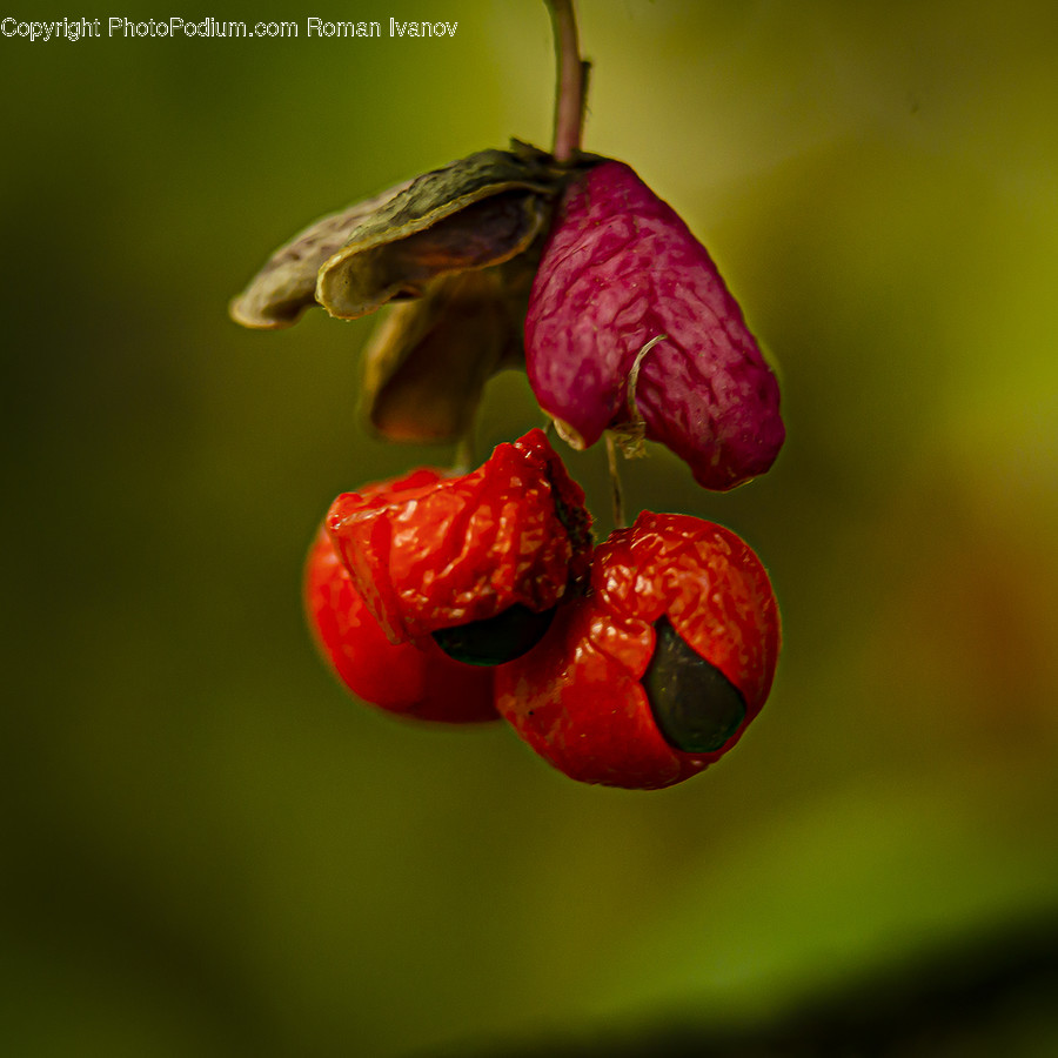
The object referred to as the red fruit cluster is roughly 1 centimeter long.
The camera sees the dark seed inside fruit near 690,695 at a depth of 4 centimeters.
Relative to the camera, the red fruit cluster sits at a depth of 4 centimeters.
